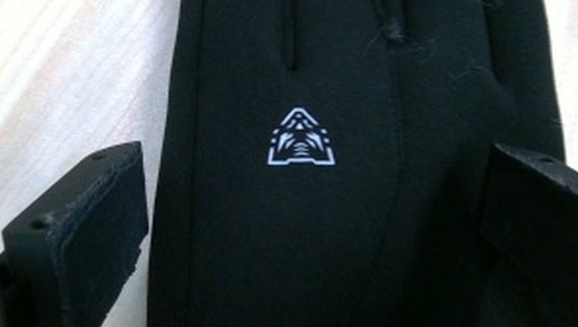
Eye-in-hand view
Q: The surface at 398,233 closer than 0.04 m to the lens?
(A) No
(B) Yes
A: (A)
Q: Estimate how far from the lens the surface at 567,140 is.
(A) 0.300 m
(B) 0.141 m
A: (B)
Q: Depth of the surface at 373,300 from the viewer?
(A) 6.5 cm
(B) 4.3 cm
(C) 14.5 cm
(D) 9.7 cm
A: (D)
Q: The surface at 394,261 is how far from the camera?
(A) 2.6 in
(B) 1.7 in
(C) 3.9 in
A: (C)
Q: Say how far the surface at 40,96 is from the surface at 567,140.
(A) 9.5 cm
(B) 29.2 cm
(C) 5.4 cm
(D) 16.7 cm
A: (D)
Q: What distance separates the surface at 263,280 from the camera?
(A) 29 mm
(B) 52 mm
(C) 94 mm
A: (C)
